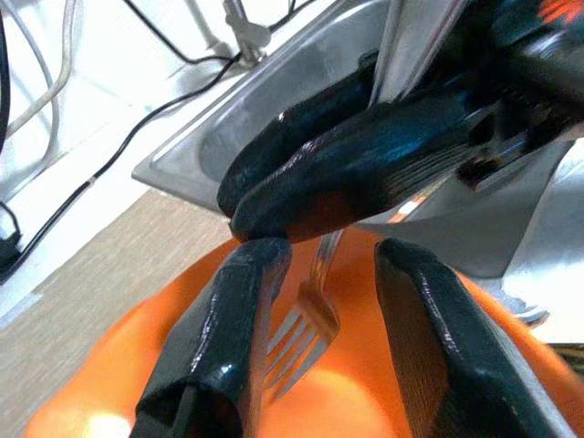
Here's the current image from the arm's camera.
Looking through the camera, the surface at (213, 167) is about 16.9 in away.
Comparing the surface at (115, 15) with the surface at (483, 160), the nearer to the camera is the surface at (483, 160).
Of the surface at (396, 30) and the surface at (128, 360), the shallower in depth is the surface at (396, 30).
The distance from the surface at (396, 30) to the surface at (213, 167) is 14.5 in.
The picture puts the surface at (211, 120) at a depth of 18.5 in.
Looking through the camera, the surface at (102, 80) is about 17.8 in away.
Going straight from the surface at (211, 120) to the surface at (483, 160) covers 16.5 in.
